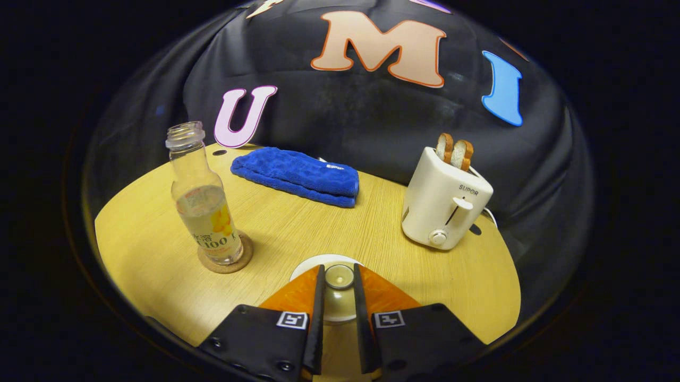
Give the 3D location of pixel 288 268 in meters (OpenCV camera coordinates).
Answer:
(-0.074, 0.116, 0.212)

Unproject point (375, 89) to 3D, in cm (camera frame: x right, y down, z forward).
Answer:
(9.7, -34.3, 39.0)

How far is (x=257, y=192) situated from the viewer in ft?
1.18

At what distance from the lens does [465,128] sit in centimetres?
35.2

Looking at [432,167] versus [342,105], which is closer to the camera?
[432,167]

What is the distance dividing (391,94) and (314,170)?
33.0 centimetres

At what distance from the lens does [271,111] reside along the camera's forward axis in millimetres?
515

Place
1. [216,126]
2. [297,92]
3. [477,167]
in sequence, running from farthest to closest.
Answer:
1. [216,126]
2. [297,92]
3. [477,167]

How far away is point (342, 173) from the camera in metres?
0.42

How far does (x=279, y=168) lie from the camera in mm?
400

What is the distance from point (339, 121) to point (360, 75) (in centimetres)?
18.3

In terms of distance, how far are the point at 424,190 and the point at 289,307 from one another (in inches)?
10.49

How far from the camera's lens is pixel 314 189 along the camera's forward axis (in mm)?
371

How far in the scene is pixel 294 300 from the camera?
0.284 feet

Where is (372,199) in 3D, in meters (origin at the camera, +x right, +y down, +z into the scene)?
(0.077, 0.011, 0.412)

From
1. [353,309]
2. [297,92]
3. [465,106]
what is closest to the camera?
[353,309]

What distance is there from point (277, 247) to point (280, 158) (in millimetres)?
301

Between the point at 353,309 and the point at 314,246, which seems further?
the point at 314,246

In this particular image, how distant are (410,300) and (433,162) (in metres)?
0.25

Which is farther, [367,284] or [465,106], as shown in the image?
[465,106]

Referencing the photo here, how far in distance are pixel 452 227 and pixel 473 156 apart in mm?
307

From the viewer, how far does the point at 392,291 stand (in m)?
0.10

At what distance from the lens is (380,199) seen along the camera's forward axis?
16.58 inches
